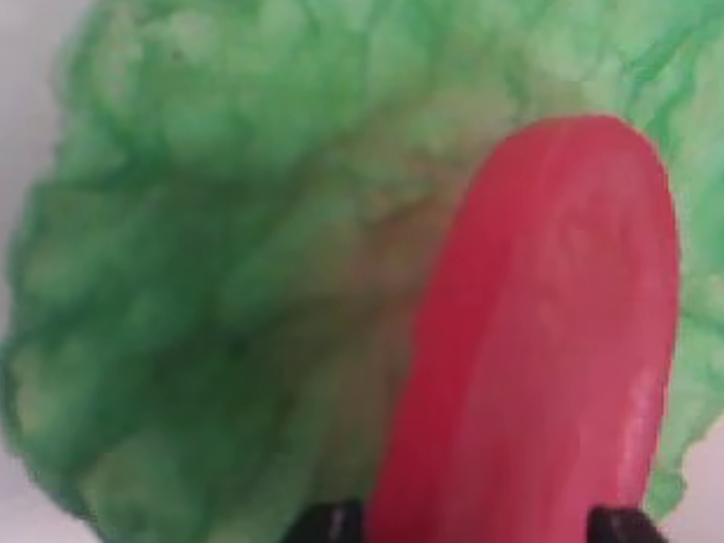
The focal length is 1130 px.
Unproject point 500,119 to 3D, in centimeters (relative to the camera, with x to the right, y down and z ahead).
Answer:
(1.8, -2.0, 14.6)

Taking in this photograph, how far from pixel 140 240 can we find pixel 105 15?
0.025 m

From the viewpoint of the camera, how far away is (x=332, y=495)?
0.152 metres

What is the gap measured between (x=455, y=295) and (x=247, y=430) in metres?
0.042

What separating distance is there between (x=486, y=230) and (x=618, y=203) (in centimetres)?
1.9

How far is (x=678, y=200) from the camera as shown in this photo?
0.536 feet

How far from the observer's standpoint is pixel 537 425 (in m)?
0.118

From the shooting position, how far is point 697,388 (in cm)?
17.5

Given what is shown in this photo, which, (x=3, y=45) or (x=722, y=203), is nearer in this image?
(x=3, y=45)

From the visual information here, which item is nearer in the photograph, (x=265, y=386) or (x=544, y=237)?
(x=544, y=237)

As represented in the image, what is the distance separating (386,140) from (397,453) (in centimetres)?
4.4

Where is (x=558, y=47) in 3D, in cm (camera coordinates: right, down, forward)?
(2.5, -2.9, 14.6)

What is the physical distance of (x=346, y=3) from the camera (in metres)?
0.131

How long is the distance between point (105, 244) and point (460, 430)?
0.154 ft

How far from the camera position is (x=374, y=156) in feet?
0.459

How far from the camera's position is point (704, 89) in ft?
0.520

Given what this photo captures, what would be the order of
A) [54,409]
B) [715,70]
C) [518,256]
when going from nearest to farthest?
[518,256] < [54,409] < [715,70]

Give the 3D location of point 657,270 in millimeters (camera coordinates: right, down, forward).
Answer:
(35, 0, 134)

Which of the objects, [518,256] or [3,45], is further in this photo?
[3,45]

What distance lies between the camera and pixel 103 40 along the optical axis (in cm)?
12.3

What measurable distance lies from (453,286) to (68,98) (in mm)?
45

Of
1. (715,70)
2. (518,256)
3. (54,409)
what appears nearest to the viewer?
(518,256)

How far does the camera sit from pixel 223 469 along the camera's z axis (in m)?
0.144
